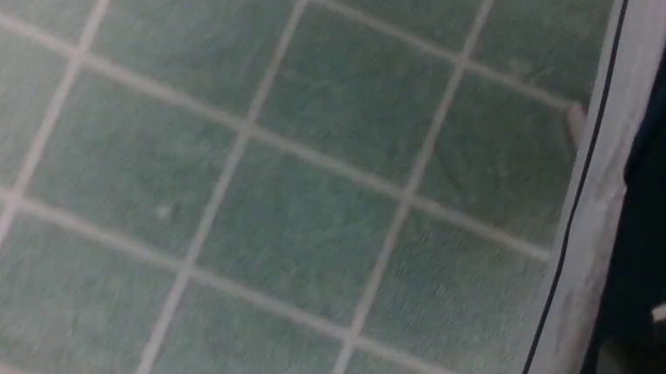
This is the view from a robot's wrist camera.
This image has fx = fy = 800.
Could you tell me how far apart the surface at (250, 251) and the surface at (79, 148) really are?
=> It's about 55 mm.
How far does the surface at (28, 267) lie from the point of view of this shot?
=> The surface at (28, 267) sits about 218 mm away.
Is the gap between the camera and the surface at (581, 90) smaller than 300 mm? (Y/N)
=> Y.
Please report the distance between the lens and the surface at (115, 301).
=> Estimated at 218 mm.
What's the depth to the surface at (135, 51)?
=> The surface at (135, 51) sits about 226 mm away.
Checking: how far is the surface at (115, 301) from the surface at (28, 267)?
=> Somewhere around 25 mm.
